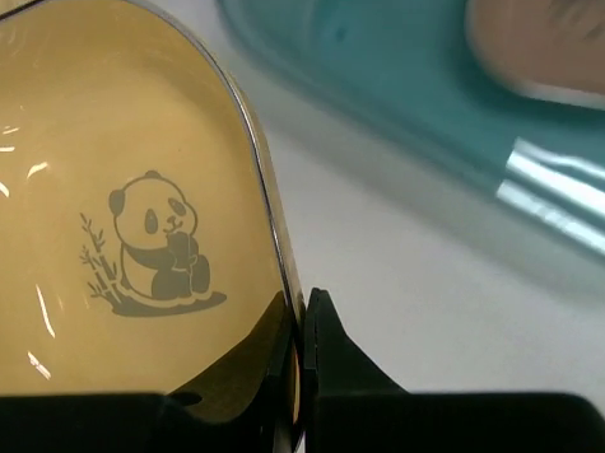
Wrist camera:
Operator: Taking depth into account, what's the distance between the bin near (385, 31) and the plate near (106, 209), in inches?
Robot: about 9 inches
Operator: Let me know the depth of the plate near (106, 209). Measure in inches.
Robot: about 7 inches
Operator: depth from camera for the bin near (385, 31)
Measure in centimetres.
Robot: about 34 centimetres
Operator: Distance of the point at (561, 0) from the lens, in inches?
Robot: about 12 inches
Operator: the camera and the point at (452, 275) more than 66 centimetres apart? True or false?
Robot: false
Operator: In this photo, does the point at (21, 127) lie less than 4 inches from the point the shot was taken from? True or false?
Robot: false
